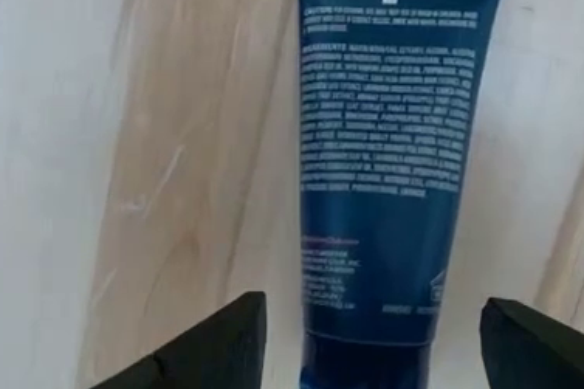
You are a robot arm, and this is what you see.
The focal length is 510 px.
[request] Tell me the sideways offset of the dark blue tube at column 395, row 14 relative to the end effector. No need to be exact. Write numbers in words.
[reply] Right: four millimetres.
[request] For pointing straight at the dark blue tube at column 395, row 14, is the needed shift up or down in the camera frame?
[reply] Up.
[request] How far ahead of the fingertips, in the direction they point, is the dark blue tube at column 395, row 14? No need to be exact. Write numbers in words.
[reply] Twenty-one millimetres.
